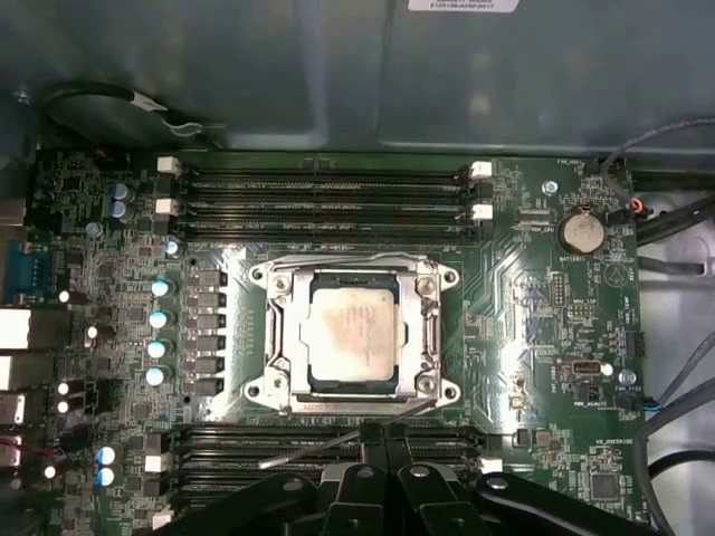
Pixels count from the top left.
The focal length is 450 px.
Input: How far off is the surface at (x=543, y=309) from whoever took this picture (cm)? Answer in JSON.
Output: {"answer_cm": 21.8}
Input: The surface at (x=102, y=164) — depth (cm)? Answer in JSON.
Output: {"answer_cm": 22.1}
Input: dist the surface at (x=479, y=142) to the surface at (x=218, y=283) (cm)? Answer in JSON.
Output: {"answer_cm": 14.3}
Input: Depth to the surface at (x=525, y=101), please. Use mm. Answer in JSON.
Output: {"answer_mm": 174}
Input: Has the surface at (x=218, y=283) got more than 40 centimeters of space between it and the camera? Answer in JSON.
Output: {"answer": false}
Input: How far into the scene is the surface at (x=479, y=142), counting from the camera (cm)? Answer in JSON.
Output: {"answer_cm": 21.6}
